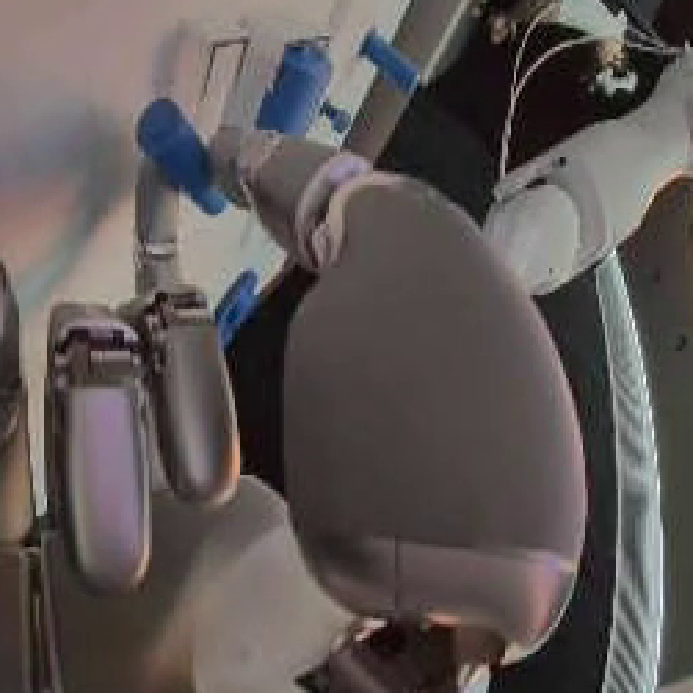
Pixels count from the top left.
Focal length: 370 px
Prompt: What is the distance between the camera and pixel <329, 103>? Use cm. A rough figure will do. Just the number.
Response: 24

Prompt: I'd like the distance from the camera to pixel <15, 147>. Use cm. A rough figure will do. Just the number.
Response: 6

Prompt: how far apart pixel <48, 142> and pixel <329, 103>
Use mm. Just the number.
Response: 202

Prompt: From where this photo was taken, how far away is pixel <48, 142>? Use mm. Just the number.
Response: 70

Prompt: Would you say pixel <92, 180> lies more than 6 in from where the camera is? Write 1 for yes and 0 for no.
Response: 0

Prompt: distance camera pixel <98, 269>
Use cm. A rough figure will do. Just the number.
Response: 13

